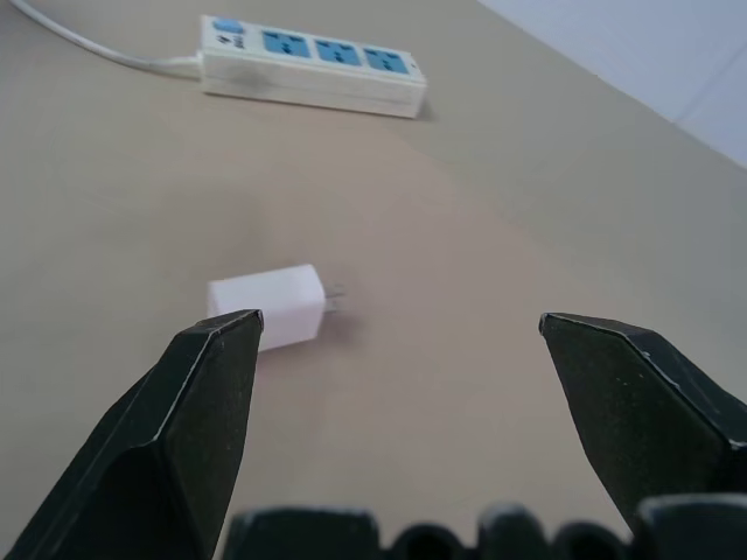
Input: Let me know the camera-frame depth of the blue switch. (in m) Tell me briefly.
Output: The blue switch is at a depth of 0.340 meters.
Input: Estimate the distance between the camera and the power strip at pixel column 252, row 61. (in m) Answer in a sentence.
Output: The power strip at pixel column 252, row 61 has a depth from the camera of 0.329 meters.
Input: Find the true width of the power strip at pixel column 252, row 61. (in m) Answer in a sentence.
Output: For the power strip at pixel column 252, row 61, the width is 0.057 meters.
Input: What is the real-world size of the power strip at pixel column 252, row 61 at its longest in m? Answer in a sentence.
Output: The longest side of the power strip at pixel column 252, row 61 is approximately 0.172 meters.
